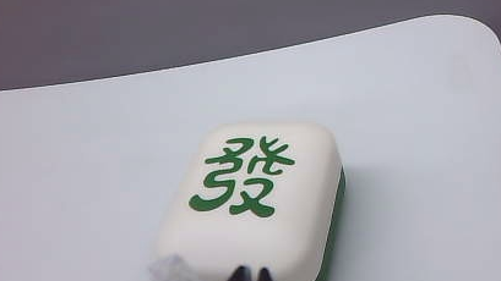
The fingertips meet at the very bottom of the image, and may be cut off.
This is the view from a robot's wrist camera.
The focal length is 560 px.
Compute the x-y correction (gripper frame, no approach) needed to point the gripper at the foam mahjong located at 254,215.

Left: 1.8 cm; down: 12.7 cm.

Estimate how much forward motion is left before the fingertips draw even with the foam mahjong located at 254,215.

13.3 cm.

